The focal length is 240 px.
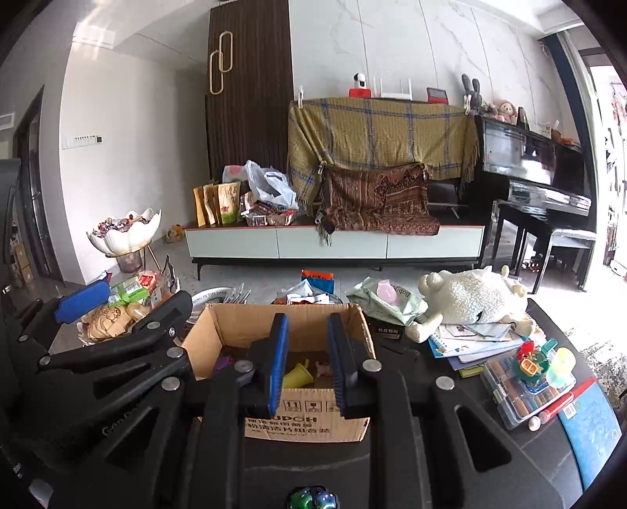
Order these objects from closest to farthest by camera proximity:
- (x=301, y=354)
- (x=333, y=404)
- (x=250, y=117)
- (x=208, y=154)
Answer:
(x=333, y=404) < (x=301, y=354) < (x=250, y=117) < (x=208, y=154)

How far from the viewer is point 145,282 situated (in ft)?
1.512

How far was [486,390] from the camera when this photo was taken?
0.934ft

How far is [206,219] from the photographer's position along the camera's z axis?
1.532 m

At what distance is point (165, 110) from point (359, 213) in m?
2.813

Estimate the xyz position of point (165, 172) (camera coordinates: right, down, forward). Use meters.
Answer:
(-1.796, -1.050, 2.563)

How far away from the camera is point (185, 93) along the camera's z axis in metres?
2.599

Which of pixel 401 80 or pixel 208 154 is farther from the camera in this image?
pixel 208 154

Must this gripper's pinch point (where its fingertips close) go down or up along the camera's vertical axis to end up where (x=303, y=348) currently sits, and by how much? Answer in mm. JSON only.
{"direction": "down", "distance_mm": 105}

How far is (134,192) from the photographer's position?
206.1cm

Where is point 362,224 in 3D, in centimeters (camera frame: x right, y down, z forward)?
(31.4, -17.4, 133.7)

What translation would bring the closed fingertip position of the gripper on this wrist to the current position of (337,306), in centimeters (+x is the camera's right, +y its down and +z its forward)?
(4.2, 3.6, 20.4)

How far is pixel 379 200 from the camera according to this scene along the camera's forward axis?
1.463 meters

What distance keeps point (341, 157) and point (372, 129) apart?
273mm

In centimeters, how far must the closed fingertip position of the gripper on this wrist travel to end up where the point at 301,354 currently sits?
25.0

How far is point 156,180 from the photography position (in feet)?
7.901

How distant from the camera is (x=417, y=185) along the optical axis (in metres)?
1.381

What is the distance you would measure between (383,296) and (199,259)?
4.757 feet

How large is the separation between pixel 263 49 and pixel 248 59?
0.132 metres

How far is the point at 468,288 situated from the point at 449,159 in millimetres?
1264

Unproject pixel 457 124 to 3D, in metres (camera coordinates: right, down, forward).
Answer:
(0.982, -0.851, 1.171)

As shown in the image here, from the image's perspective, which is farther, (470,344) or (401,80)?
(401,80)

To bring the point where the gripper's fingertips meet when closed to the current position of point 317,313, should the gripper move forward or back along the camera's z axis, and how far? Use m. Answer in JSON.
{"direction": "forward", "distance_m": 0.205}

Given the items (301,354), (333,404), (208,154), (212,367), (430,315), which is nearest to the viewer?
(333,404)

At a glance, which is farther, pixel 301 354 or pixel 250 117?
pixel 250 117

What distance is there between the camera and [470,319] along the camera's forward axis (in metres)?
0.390

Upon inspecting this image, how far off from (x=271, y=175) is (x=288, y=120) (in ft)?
1.218
